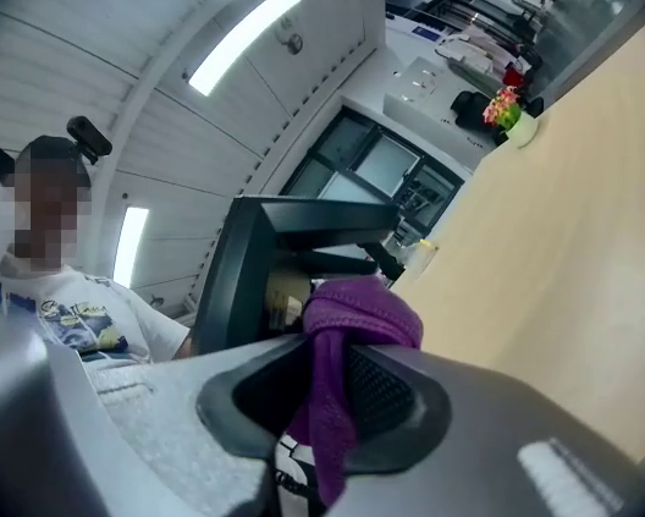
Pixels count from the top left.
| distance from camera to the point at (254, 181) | 2.42 metres |
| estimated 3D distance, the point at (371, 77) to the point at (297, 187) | 2.02 metres |
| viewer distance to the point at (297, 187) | 2.75 metres |
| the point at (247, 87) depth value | 1.36 metres |
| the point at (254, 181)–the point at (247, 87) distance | 1.24 metres |
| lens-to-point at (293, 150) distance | 2.33 metres |
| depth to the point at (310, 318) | 0.10 metres |
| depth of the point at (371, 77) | 1.95 metres |
